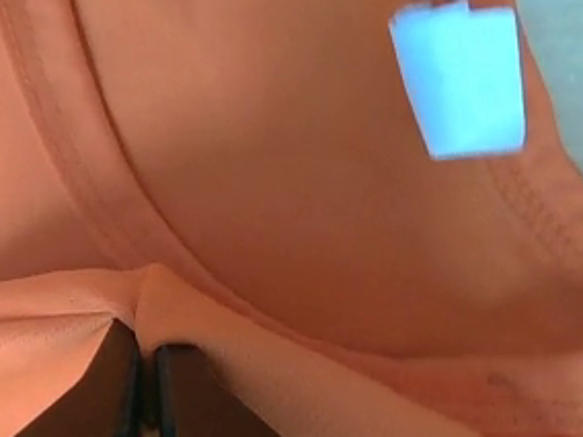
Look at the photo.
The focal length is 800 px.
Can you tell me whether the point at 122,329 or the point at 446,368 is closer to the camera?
The point at 122,329
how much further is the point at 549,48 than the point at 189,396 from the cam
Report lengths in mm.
~41 millimetres
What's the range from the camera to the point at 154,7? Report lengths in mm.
~139 millimetres
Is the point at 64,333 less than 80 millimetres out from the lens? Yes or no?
No
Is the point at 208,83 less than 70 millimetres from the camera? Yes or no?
No
